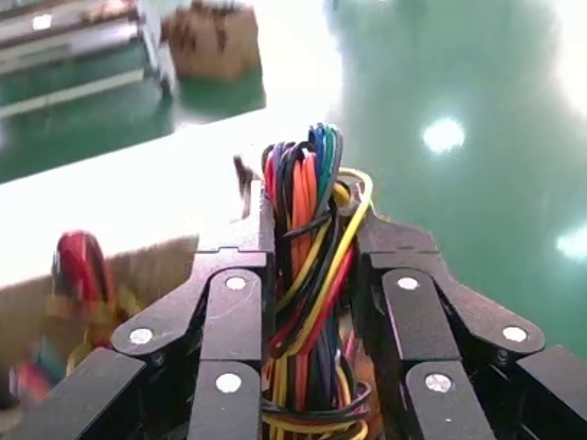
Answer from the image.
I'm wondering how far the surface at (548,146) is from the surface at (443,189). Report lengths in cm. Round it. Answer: 43 cm
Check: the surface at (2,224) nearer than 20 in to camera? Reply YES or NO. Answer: NO
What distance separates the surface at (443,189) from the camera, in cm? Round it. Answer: 208 cm
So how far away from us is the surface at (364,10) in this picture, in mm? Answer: 3480 mm
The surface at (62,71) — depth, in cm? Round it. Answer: 338 cm
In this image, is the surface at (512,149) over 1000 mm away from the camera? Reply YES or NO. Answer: YES
